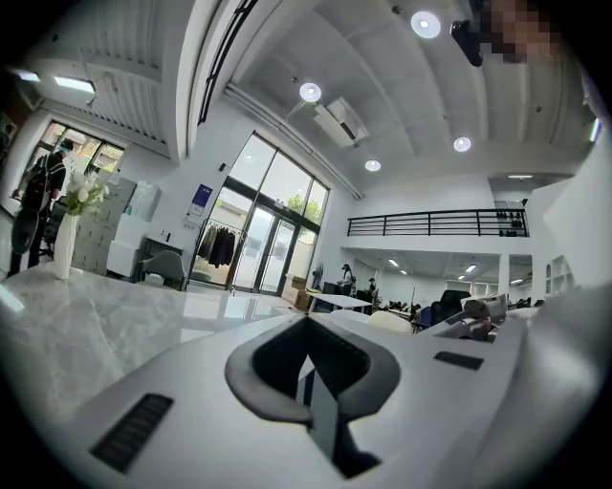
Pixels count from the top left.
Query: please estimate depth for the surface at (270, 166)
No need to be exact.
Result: 4.0 m
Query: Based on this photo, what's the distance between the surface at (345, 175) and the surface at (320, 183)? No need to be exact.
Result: 1.1 m
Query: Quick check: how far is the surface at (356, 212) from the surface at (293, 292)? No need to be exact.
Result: 4.1 m
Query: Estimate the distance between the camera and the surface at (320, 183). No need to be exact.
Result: 5.3 m
